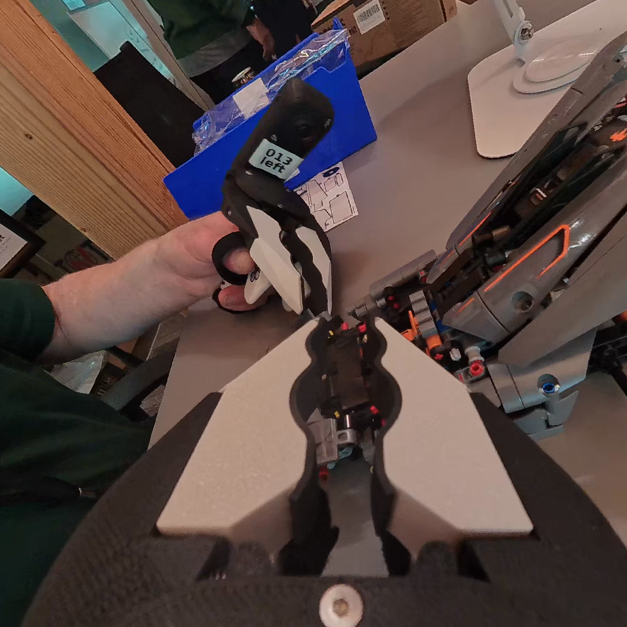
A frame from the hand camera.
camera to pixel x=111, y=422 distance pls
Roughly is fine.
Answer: 43 cm.
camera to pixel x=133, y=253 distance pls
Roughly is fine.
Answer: 40 cm.
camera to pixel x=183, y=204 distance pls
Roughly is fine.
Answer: 55 cm.
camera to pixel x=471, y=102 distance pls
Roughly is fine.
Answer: 42 cm.
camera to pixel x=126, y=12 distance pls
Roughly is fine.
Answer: 379 cm.
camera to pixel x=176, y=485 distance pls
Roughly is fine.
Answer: 7 cm.
